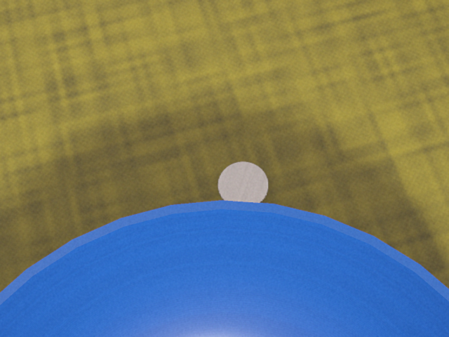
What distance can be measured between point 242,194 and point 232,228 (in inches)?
2.32

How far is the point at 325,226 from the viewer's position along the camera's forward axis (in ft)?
0.747

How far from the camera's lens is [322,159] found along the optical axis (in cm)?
30.5

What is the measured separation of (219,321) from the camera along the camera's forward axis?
0.856 feet

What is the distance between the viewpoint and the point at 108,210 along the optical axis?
0.296 m

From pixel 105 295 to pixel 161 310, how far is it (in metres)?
0.022

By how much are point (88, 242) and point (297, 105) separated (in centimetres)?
12.7

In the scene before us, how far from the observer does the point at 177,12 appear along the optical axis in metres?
0.336

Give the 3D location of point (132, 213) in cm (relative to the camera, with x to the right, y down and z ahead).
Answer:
(-3.7, 1.8, 29.6)

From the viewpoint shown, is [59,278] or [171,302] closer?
[59,278]

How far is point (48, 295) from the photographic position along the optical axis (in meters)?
0.233

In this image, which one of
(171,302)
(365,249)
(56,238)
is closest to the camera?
(365,249)

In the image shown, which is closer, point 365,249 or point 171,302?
point 365,249

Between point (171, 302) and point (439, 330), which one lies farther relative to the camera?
point (171, 302)

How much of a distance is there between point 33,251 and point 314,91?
0.136 meters

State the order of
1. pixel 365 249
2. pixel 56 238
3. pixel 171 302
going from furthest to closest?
pixel 56 238, pixel 171 302, pixel 365 249

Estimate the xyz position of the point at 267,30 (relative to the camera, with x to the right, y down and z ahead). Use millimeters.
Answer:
(20, -63, 332)

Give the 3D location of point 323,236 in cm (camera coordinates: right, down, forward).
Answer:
(3.2, 2.2, 23.2)

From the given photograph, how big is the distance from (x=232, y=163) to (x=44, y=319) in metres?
0.104

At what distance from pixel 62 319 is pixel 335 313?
0.303 ft

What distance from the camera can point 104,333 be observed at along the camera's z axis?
0.252 metres

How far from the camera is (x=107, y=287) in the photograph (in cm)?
24.5

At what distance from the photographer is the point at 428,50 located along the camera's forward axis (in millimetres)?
327
